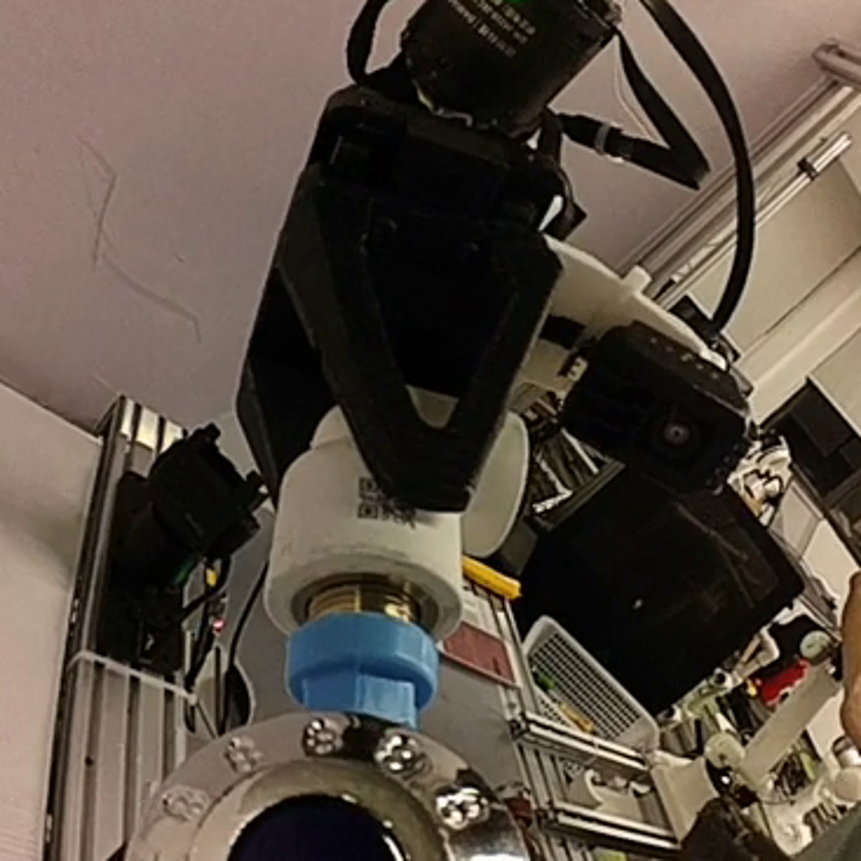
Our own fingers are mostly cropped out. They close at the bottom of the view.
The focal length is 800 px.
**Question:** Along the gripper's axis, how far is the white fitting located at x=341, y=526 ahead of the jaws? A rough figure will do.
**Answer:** About 5 cm

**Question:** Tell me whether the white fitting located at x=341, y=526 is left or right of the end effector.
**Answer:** Left

